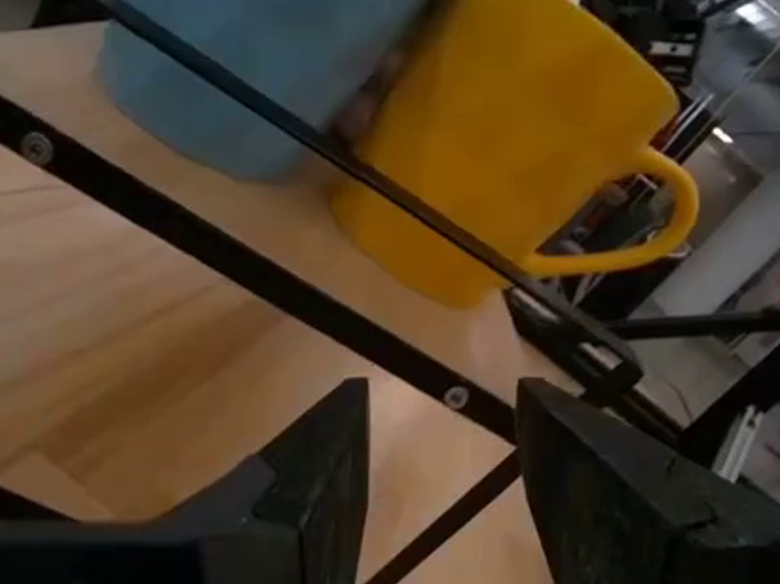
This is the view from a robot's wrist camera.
Operator: After a 10 cm push forward along its pointing axis, is the end effector still shy of the blue mug? Answer yes or no.
Robot: no
Operator: Which way and how far, horizontally and vertically, to line the fingers up with the blue mug? [centimeters]
Robot: 3.6 left; 7.0 up
